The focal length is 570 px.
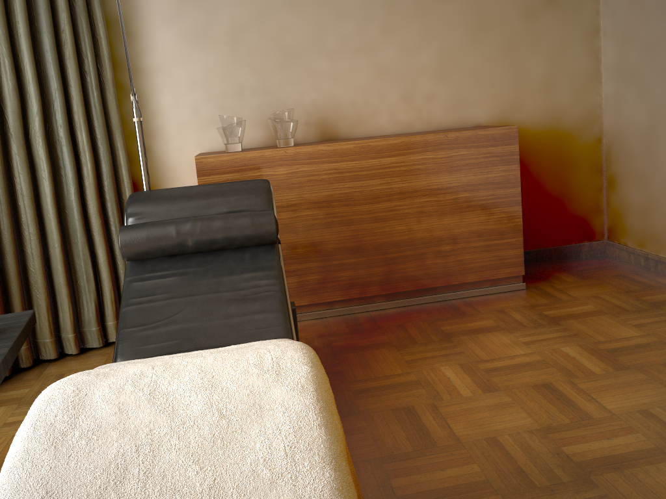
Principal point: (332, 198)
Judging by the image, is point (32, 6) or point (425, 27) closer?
point (32, 6)

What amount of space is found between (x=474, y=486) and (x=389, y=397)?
1.85 feet

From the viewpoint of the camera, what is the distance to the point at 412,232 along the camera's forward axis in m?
3.00

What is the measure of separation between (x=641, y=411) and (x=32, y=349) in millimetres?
2561

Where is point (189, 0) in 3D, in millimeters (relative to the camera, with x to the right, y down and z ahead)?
(-774, -1068, 3102)

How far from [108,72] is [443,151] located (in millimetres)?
1735

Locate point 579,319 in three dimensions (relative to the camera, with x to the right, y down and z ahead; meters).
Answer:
(1.14, 0.56, 2.65)

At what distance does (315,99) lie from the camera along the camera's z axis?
328cm

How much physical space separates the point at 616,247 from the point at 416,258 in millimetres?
1438

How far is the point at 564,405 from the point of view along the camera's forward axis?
1929 mm

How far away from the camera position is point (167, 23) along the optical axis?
3099 mm

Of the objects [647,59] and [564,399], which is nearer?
[564,399]

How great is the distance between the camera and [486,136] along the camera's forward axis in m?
3.00

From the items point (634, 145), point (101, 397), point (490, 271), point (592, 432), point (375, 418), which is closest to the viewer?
point (101, 397)

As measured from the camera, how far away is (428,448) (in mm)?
1751

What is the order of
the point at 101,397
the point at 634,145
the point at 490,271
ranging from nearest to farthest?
the point at 101,397, the point at 490,271, the point at 634,145

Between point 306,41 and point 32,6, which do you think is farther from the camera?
point 306,41

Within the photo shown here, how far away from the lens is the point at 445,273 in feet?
10.0

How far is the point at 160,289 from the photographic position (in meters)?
2.02

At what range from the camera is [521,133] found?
3499mm

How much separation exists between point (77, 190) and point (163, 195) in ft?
2.35

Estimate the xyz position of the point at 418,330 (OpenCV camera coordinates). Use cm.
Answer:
(40, 62, 270)

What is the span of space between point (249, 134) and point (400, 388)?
5.55ft
